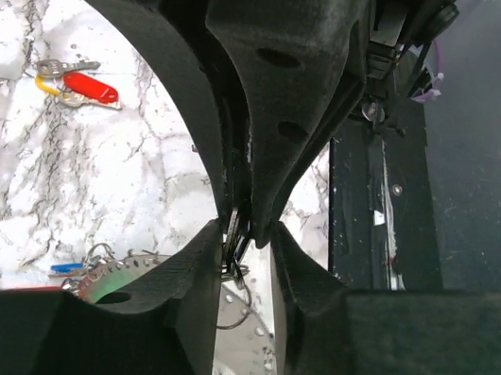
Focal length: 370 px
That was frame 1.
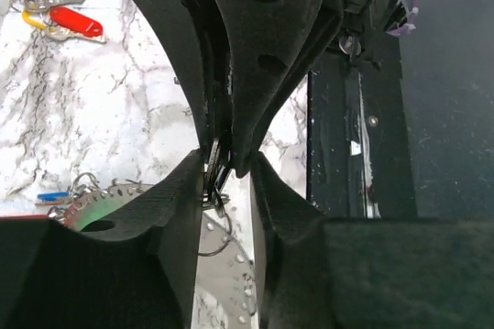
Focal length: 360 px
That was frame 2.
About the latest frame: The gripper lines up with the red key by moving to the left.
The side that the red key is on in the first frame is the left.
